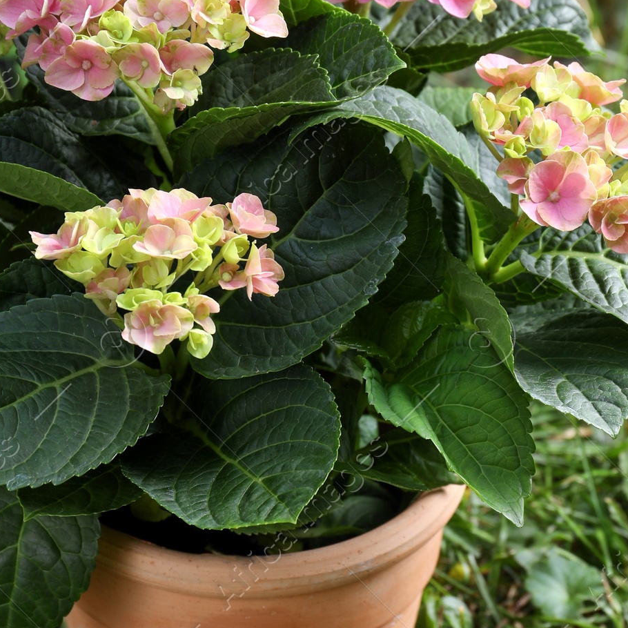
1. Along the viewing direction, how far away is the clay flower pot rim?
80.9 centimetres
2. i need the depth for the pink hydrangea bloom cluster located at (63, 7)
76.8 centimetres
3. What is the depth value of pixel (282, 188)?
81.5 centimetres
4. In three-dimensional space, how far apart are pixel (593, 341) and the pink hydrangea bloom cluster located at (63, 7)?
28.5 centimetres
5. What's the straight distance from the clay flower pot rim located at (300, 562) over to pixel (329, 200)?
16.7 centimetres
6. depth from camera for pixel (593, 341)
81.0 centimetres
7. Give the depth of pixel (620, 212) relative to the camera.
73.6 centimetres
